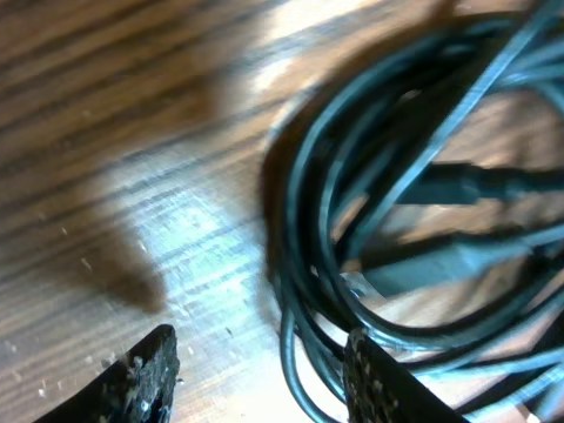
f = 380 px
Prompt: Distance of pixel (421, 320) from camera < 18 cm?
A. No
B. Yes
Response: B.

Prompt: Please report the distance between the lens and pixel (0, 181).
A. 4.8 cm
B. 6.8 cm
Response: B.

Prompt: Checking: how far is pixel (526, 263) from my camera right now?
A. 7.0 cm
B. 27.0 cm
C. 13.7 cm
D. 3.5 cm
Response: C.

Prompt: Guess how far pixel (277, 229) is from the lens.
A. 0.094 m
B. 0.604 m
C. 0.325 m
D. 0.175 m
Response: A.

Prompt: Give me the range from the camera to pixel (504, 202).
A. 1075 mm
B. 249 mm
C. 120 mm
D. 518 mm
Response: C.

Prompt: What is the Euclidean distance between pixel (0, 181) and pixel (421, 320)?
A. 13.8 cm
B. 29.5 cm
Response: A.

